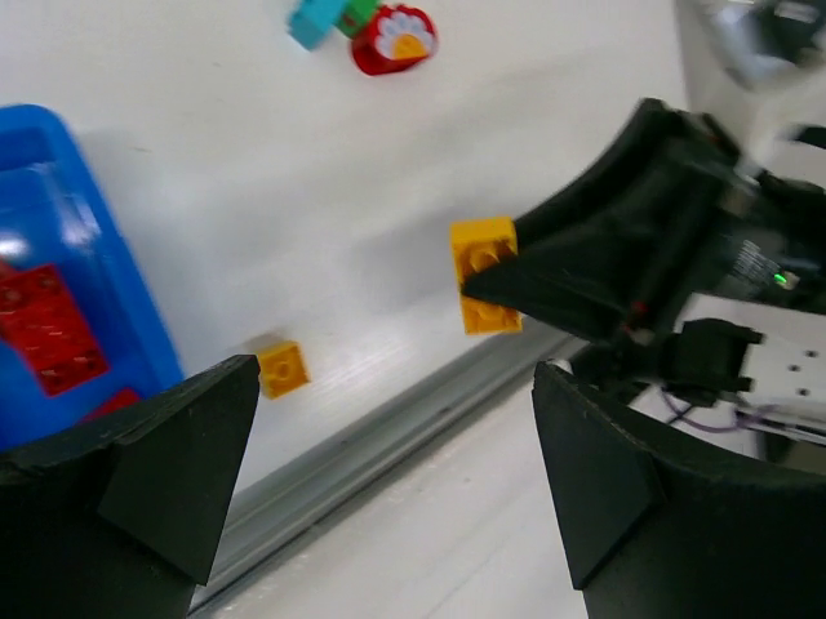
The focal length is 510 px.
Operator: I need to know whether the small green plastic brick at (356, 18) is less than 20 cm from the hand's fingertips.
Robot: no
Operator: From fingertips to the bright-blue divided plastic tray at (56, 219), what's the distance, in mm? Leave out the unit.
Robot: 249
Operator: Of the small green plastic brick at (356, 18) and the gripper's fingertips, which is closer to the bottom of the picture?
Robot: the gripper's fingertips
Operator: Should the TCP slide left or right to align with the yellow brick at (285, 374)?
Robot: left
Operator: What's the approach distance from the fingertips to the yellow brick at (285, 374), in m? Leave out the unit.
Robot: 0.111
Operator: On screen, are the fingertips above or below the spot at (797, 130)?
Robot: below
